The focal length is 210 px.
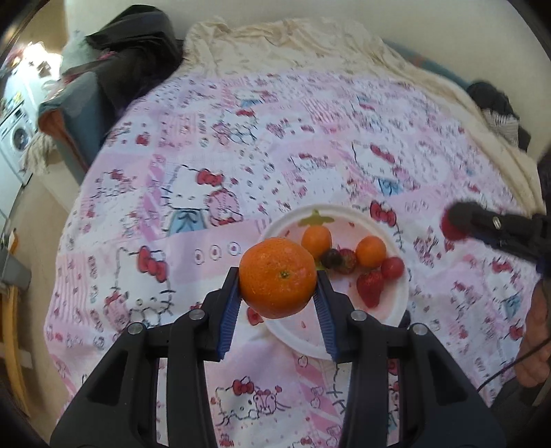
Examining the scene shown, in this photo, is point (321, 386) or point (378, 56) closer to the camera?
point (321, 386)

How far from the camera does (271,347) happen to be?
0.190m

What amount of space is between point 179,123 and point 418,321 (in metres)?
0.531

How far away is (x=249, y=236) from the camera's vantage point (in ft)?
0.841

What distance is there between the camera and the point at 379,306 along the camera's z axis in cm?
22.7

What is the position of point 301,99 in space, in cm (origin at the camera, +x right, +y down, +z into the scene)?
(6.3, -30.8, 47.3)

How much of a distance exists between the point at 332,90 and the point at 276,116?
252 millimetres

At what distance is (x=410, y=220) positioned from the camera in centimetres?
28.6

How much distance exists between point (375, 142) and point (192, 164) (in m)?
0.358

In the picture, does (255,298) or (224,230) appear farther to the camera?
(224,230)

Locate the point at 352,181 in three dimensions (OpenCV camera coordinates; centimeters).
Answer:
(12.0, -6.3, 32.1)

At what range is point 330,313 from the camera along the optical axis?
0.081 meters

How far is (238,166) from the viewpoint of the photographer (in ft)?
1.068

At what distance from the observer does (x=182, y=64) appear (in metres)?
0.737

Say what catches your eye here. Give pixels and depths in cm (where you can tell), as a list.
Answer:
- cream sheet (293, 45): 88.7 cm
- chair (83, 109)
- big orange mandarin (277, 276): 9.5 cm
- cherry tomato (393, 268): 22.5 cm
- pink Hello Kitty bedspread (193, 206): 26.1 cm
- white plate (395, 312): 20.9 cm

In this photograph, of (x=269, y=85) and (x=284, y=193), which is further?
(x=269, y=85)

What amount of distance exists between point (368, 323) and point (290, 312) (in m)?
0.041

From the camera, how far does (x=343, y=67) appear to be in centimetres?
79.0
